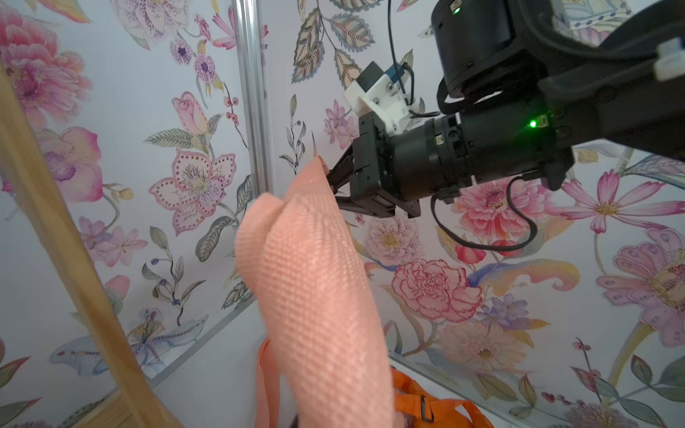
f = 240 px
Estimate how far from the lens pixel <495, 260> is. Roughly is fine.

15 in

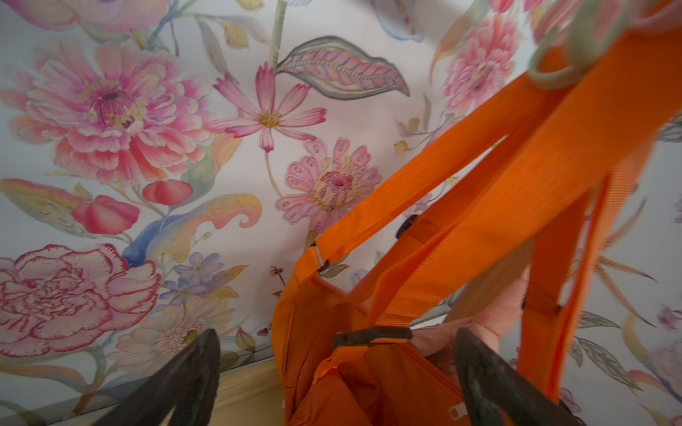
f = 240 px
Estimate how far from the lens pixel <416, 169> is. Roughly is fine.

8 in

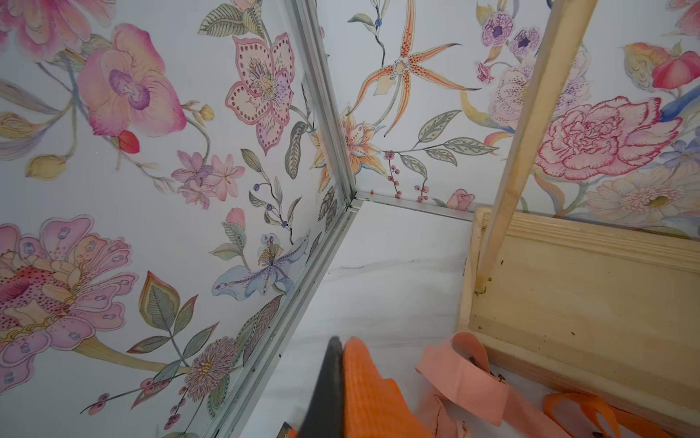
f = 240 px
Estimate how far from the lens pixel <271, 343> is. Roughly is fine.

17 in

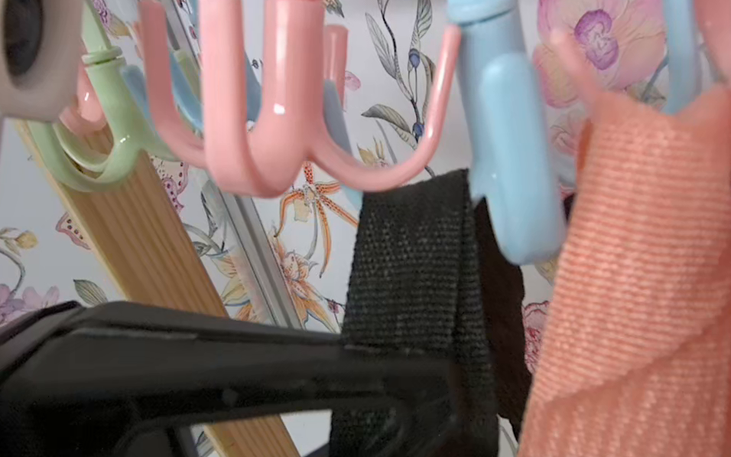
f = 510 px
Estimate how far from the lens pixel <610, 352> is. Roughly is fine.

4 in

